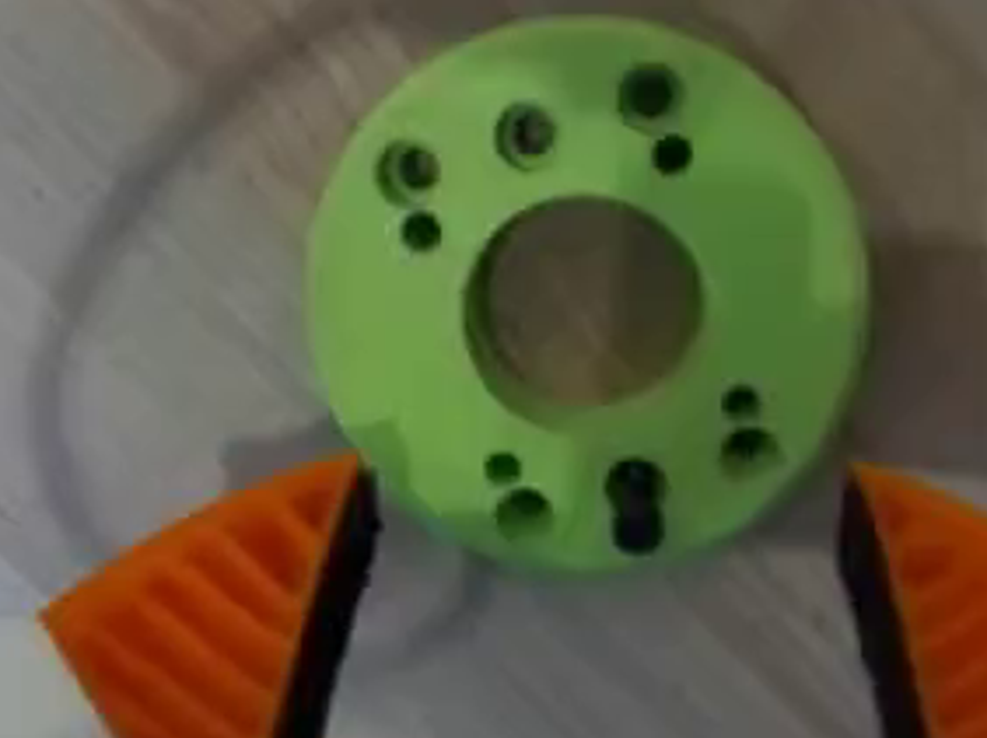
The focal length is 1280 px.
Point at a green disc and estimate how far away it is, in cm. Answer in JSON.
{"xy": [572, 106], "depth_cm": 18.9}
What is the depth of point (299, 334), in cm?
22.3
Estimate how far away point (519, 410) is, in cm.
20.7
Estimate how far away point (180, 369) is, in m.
0.23
